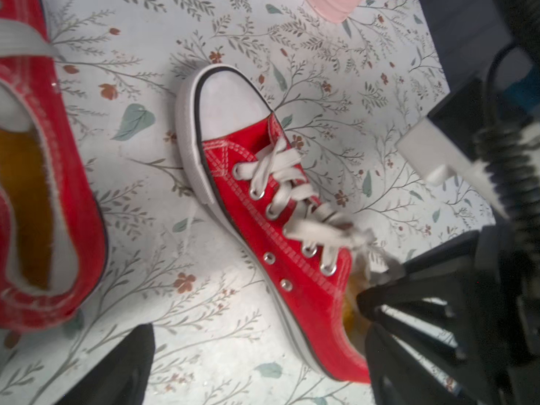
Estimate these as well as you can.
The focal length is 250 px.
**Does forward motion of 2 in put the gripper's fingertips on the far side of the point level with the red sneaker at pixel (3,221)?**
yes

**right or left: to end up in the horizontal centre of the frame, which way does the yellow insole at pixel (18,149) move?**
right

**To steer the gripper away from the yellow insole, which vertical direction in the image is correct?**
down

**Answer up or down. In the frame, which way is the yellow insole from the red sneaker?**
up

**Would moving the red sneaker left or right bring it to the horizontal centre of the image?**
right

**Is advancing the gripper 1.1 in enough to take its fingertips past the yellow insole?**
no

